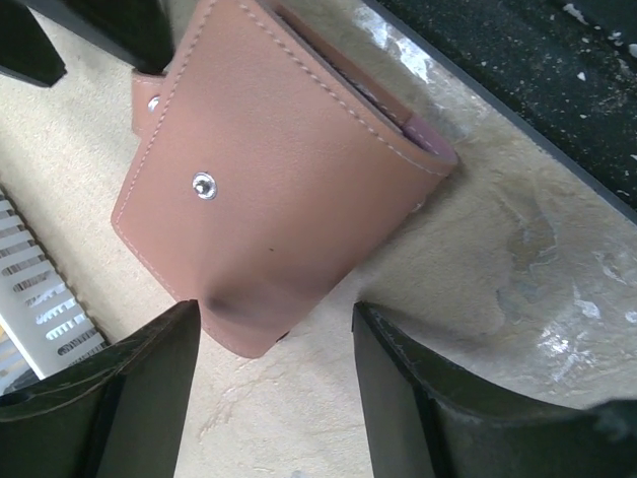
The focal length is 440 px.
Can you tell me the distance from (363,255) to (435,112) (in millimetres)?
43

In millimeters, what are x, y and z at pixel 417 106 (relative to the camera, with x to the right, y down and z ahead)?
(27, -36, 119)

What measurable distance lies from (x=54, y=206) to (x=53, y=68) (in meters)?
0.08

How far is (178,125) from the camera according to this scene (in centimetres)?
12.4

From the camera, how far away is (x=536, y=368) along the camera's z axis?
0.13 m

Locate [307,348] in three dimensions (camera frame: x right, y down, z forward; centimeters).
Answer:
(-0.4, 4.3, 17.0)

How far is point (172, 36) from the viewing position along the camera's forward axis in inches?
5.67

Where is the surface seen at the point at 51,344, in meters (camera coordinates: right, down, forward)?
(-0.133, 0.052, 0.208)

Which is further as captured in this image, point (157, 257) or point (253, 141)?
point (157, 257)

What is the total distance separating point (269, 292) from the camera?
0.456 feet

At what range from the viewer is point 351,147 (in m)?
0.10

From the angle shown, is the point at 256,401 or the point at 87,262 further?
the point at 87,262

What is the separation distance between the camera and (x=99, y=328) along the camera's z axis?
237 millimetres

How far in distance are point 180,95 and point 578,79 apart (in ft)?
0.33

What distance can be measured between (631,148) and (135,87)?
0.14 m

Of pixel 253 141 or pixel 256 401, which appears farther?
pixel 256 401

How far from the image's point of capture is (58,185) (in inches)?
8.10

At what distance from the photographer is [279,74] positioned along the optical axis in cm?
10.5

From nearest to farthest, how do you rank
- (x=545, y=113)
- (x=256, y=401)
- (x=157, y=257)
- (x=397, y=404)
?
(x=397, y=404) → (x=545, y=113) → (x=157, y=257) → (x=256, y=401)

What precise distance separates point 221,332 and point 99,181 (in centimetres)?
9.3

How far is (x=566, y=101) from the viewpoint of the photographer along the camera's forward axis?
0.11 m

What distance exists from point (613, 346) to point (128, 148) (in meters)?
0.18

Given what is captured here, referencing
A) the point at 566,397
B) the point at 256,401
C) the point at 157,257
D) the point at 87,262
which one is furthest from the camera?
the point at 87,262
